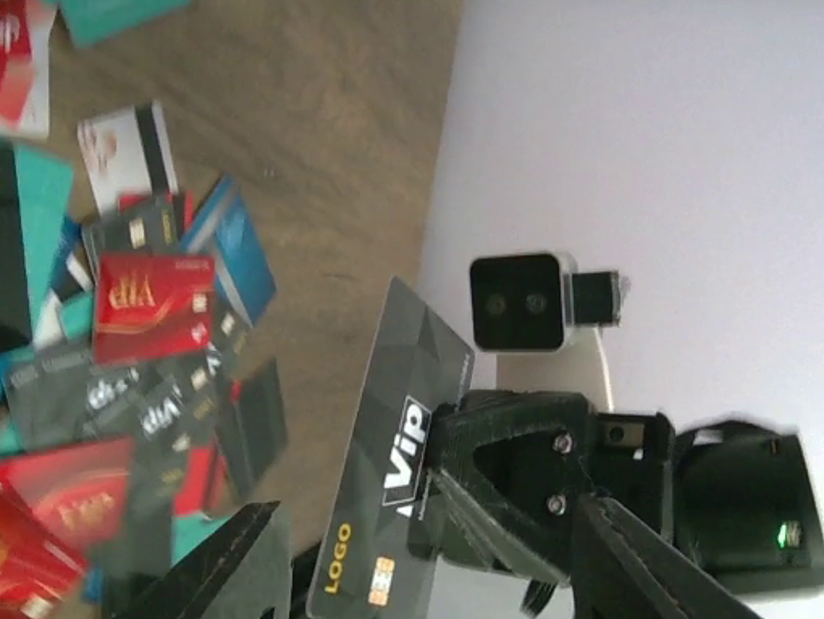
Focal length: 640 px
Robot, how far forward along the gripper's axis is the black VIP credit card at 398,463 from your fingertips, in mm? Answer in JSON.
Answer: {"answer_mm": 63}
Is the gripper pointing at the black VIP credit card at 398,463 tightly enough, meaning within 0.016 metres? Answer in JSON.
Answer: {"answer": false}
